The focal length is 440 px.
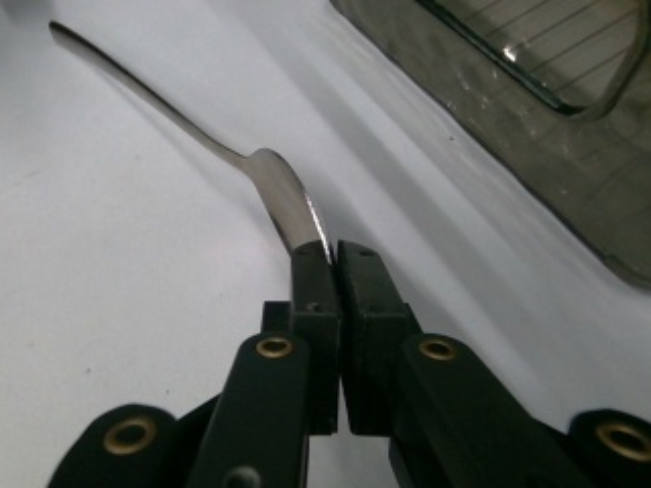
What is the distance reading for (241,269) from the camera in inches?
4.96

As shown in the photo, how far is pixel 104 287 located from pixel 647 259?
5.52 inches

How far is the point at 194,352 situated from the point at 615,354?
101 millimetres

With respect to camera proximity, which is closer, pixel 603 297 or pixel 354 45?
pixel 603 297

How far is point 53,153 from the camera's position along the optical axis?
157 mm

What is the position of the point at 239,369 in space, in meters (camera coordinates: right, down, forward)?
(-0.012, 0.018, 0.063)

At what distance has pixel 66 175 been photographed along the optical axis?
0.151m

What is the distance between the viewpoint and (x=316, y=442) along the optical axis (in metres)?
0.100

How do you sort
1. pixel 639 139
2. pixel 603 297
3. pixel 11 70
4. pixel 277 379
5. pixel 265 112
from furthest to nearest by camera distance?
pixel 11 70 → pixel 265 112 → pixel 603 297 → pixel 639 139 → pixel 277 379

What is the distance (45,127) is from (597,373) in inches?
7.68

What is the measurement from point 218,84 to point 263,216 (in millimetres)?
61

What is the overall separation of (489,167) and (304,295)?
0.078 metres

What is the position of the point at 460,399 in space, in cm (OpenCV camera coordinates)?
(1.7, 2.0, 5.9)

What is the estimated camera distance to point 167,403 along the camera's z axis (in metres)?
0.112

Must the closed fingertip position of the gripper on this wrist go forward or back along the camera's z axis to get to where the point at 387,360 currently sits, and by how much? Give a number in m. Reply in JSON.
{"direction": "back", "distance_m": 0.038}

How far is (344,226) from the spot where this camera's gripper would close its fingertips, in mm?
20

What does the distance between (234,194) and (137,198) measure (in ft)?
0.112

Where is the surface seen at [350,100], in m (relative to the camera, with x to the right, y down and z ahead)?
(0.008, -0.048, 0.148)

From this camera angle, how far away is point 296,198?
117 mm

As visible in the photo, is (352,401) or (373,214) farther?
(373,214)

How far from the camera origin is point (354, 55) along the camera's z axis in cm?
15.6

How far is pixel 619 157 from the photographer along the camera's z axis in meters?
0.093

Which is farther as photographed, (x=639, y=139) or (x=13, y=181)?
(x=13, y=181)

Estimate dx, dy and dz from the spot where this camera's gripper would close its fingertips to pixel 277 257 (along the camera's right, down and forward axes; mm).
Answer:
(-12, -3, 11)

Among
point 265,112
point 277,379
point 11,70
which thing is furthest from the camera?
point 11,70

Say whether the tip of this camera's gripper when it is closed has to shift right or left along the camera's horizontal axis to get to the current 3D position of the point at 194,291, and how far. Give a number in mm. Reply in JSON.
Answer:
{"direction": "left", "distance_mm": 37}

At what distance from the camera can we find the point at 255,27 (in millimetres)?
171
